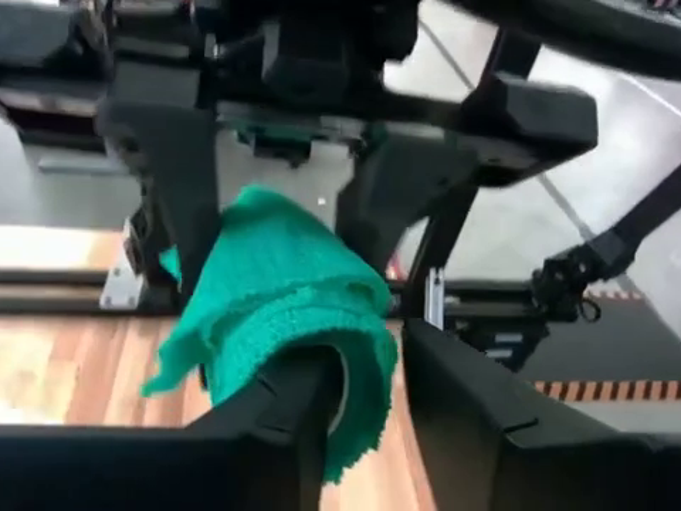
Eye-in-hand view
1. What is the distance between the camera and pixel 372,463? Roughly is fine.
21 in
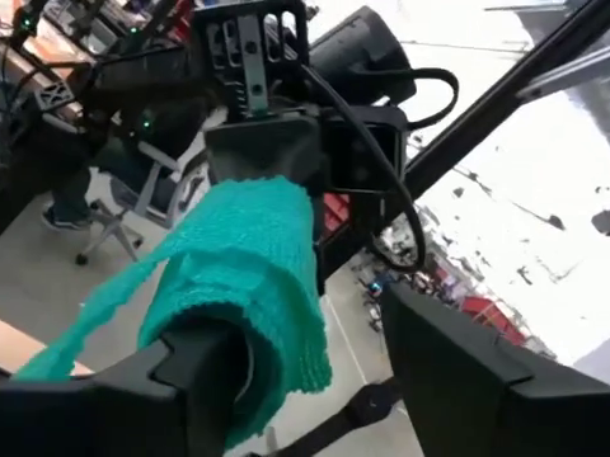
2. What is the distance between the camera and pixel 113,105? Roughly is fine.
15 in
